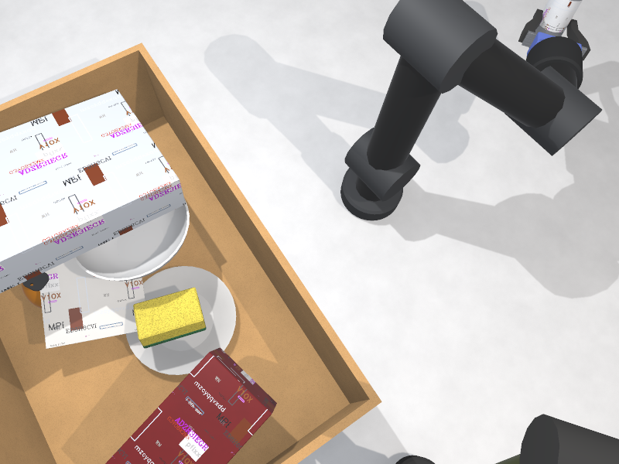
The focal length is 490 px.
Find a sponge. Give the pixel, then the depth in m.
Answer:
(169,318), 0.658 m

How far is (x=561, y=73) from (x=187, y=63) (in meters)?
0.634

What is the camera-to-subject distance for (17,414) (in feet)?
2.092

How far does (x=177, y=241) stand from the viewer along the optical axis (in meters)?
0.679

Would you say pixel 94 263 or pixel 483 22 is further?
pixel 94 263

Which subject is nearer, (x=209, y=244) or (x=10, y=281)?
(x=10, y=281)

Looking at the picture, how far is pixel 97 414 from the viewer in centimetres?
68.7

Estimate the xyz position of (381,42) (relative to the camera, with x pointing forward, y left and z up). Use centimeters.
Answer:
(96.2, -14.3, 37.4)

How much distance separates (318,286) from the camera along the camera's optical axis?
776 mm

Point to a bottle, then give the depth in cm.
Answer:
[557,16], 76.0 cm

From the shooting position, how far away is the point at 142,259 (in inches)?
26.85

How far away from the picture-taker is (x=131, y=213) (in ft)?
2.034

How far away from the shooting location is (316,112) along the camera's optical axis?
0.894 m

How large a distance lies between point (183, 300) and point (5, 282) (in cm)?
21.3

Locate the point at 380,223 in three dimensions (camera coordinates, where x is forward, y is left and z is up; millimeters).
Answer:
(822, -120, 15)

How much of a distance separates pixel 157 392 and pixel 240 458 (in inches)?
5.93

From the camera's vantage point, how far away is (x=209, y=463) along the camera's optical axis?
0.552 meters

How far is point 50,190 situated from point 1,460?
0.314 m

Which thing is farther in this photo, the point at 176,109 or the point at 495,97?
the point at 176,109
